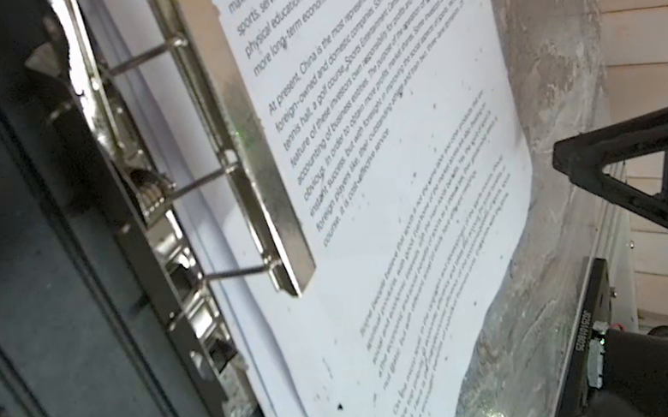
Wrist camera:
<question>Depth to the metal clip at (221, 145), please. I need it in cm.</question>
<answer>~10.9 cm</answer>
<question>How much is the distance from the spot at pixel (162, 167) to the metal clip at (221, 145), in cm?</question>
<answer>~2.0 cm</answer>
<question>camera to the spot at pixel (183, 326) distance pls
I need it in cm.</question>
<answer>~12.7 cm</answer>
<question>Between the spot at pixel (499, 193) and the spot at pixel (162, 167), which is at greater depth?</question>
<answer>the spot at pixel (499, 193)</answer>
